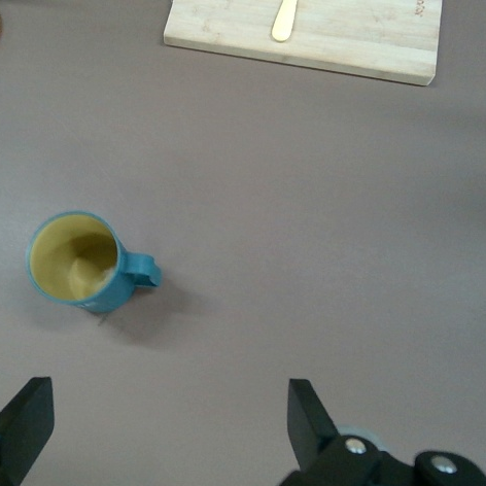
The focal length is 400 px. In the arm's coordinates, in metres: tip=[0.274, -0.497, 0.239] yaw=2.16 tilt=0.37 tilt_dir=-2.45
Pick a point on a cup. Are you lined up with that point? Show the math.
Cup: pixel (79, 265)
Spot straight below the gripper: (197, 381)
Error right in the picture ≈ -0.126 m
Error up in the picture ≈ 0.121 m
Picture right, in the arm's axes = (cos(yaw), sin(yaw)) = (cos(2.16), sin(2.16)) = (-0.556, 0.831)
Picture up, in the arm's axes = (-sin(yaw), cos(yaw)) = (-0.831, -0.556)
Move = error right × picture right + error up × picture up = -0.126 × (-0.556, 0.831) + 0.121 × (-0.831, -0.556) = (-0.030, -0.172) m
Goal = tip + move = (0.274, -0.497) + (-0.030, -0.172) = (0.244, -0.669) m
Distance to move = √((-0.030)² + (-0.172)²) = 0.175 m
Lined up (within 0.02 m)? 0.175 ≥ 0.02, so no
